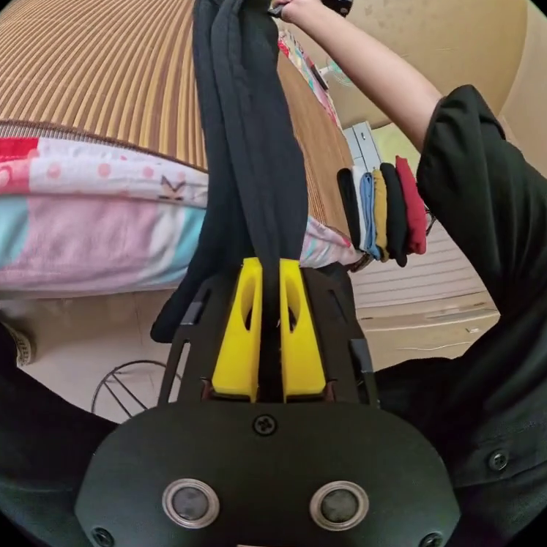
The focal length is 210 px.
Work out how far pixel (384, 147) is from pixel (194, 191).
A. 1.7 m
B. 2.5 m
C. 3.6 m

B

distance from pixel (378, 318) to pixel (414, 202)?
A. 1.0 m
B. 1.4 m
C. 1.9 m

C

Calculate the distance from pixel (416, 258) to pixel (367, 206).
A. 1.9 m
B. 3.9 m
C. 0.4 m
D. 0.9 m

A

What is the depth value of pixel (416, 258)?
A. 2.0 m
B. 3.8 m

A

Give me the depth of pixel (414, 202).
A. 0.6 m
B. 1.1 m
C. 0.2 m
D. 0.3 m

A

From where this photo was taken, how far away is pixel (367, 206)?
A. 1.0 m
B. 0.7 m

B

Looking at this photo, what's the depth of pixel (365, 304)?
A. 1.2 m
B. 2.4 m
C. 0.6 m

B

